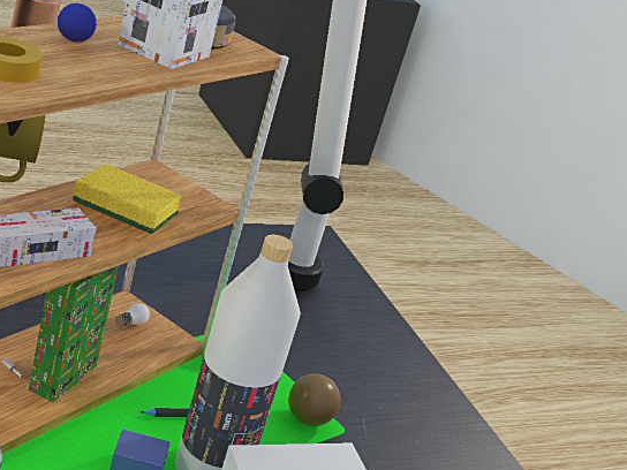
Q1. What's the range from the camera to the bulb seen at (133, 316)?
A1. 1.40 meters

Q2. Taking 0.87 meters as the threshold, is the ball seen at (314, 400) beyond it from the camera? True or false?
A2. true

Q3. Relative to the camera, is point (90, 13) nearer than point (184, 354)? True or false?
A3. true

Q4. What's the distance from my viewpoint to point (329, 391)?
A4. 1.33 meters

